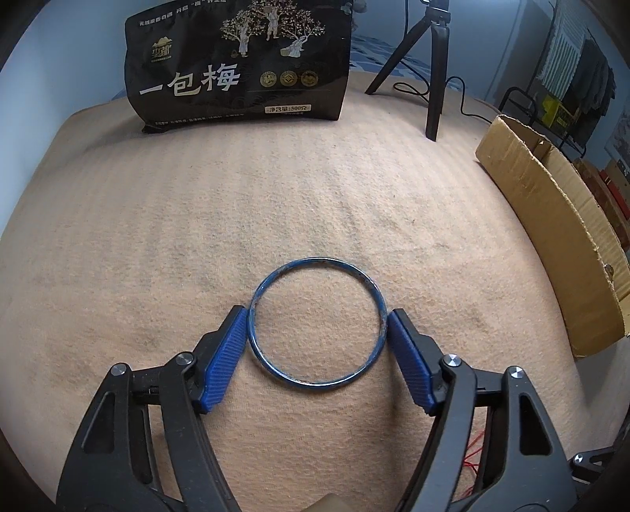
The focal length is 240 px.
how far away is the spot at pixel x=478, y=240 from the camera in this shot 15.6 cm
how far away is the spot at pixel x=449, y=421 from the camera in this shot 4.6 cm
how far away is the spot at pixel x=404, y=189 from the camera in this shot 17.7 cm
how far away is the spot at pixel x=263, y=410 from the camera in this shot 8.9 cm
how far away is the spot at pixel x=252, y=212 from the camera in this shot 14.9 cm
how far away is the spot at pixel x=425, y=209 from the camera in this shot 16.6 cm
